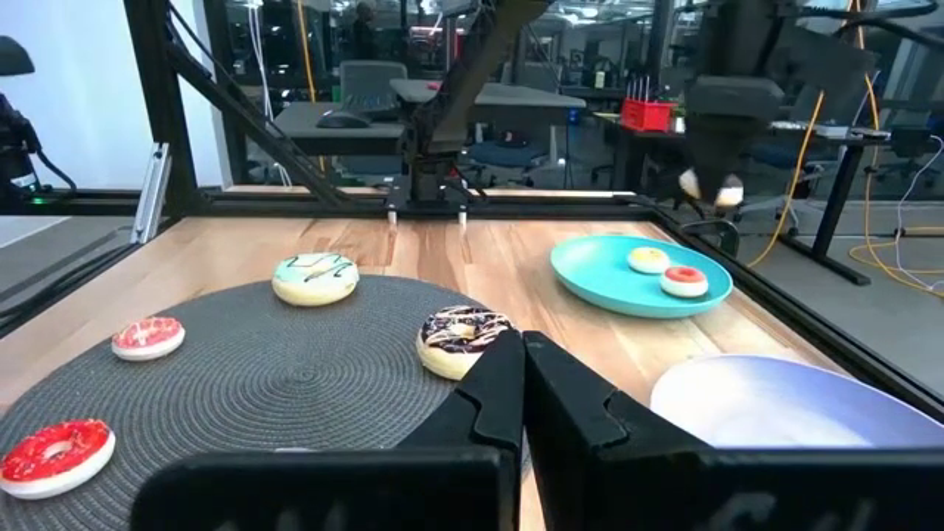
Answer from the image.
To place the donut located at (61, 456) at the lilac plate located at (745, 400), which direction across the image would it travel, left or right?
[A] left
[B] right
[B]
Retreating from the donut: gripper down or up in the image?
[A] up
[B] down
[A]
